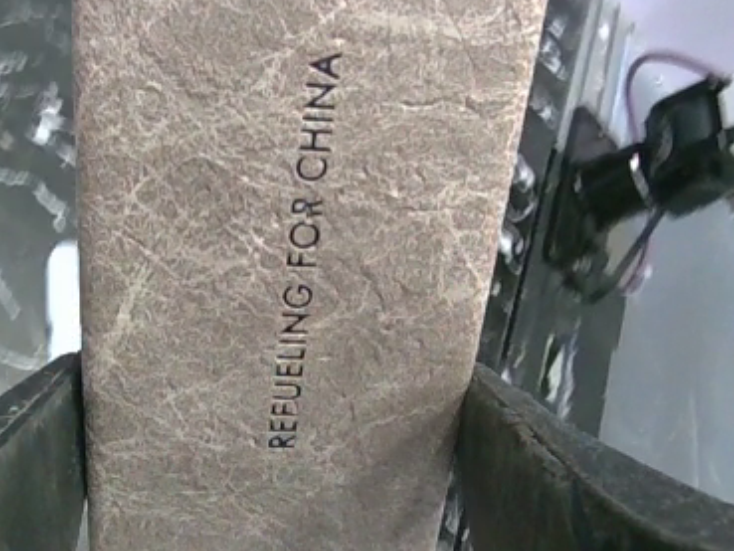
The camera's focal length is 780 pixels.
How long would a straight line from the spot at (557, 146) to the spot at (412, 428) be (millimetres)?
Best guess: 636mm.
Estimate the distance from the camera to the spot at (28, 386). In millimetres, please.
It's roughly 120mm from the lens.
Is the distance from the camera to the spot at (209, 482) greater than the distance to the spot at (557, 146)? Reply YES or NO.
NO
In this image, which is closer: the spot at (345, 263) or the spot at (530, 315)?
The nearer one is the spot at (345, 263).
